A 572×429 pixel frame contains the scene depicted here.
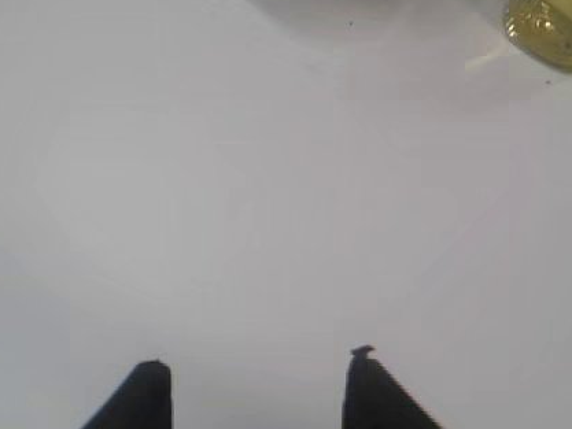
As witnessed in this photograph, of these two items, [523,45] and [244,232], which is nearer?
[244,232]

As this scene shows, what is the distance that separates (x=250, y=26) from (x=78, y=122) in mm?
107

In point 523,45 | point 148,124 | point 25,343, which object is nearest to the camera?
point 25,343

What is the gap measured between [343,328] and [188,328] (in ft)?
0.266

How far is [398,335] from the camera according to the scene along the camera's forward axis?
35.8 cm

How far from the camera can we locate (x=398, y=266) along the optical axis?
363 millimetres

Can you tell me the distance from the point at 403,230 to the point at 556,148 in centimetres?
9.8

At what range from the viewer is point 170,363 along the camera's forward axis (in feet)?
1.120

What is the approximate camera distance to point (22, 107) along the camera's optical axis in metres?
0.353

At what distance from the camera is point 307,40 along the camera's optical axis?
0.378 m

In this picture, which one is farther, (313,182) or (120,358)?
(313,182)

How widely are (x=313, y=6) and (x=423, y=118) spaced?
3.44 inches

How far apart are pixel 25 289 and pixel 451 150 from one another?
239mm

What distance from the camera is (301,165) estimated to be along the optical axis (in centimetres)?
36.6

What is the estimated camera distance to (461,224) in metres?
0.371

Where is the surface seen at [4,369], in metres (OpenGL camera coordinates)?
(-0.141, -0.078, -0.331)

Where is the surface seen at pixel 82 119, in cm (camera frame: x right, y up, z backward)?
(-10.8, 5.0, -35.6)

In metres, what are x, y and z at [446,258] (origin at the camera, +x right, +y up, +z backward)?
(0.086, -0.024, -0.367)

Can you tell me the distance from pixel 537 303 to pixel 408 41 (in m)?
0.159

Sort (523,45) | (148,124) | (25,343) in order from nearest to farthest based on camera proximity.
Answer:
1. (25,343)
2. (148,124)
3. (523,45)

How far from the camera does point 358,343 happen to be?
13.95 inches

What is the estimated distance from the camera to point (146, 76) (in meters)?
0.364
